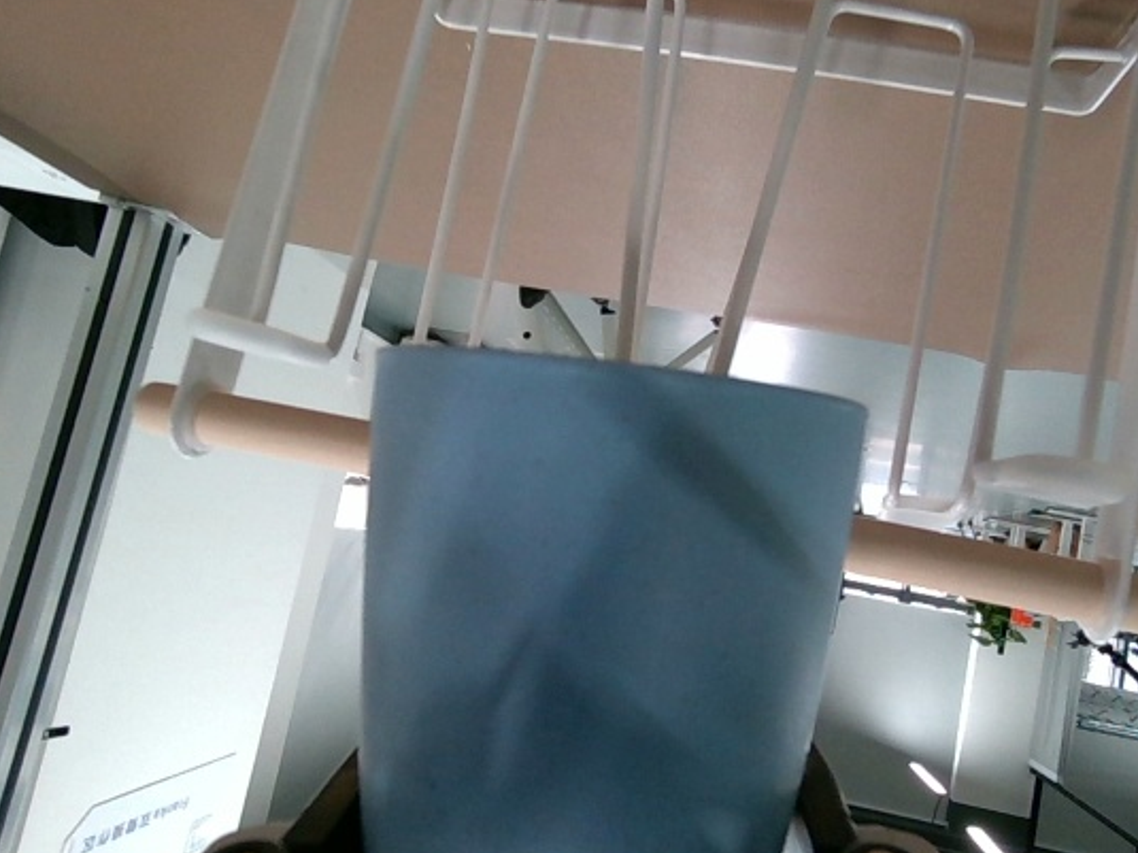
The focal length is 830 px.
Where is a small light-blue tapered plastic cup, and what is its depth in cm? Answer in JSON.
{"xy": [605, 543], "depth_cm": 9.3}
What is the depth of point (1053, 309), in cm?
47.0
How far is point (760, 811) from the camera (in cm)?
10.8
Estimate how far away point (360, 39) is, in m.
0.332
